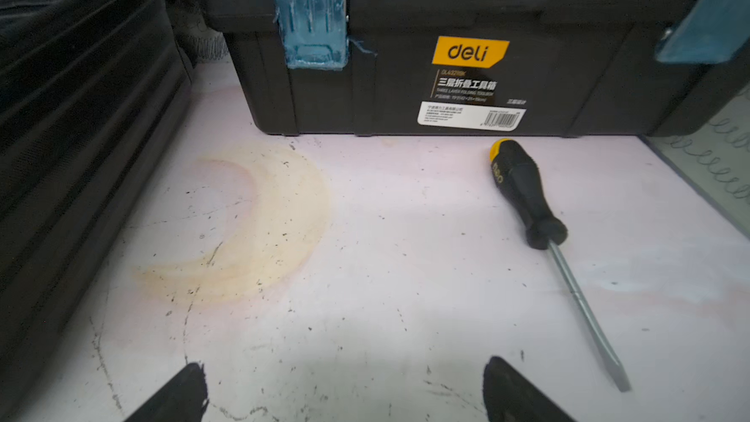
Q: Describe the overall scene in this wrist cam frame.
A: A worn, stained white surface has a screwdriver lying on it in front of a black Deli toolbox with blue latches. Dark ridged material runs along the left side, and two dark gripper fingertips show at the bottom edge. There is a faded yellowish ring-shaped stain on the left part of the surface.
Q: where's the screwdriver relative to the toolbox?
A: in front of the toolbox
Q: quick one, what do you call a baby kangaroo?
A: a joey
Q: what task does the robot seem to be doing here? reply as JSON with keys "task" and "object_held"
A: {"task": "possibly approaching the screwdriver to pick it up", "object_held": null}
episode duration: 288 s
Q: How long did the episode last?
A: The episode lasted 288 seconds.
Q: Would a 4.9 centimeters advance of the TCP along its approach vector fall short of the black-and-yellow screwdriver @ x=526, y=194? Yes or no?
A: yes
